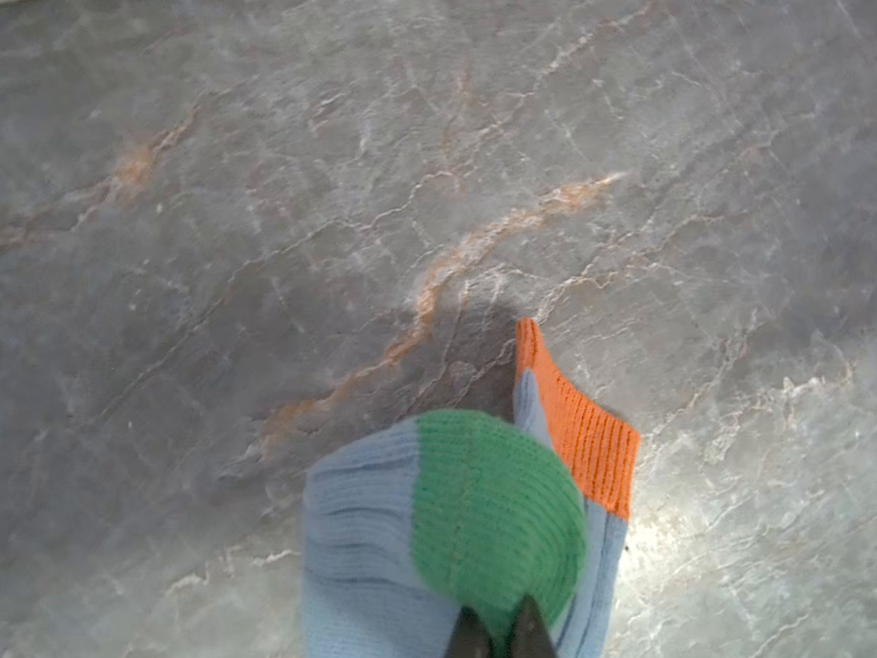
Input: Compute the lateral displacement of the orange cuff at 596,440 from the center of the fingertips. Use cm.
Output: 4.4 centimeters to the right
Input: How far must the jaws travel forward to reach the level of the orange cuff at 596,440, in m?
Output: 0.083 meters
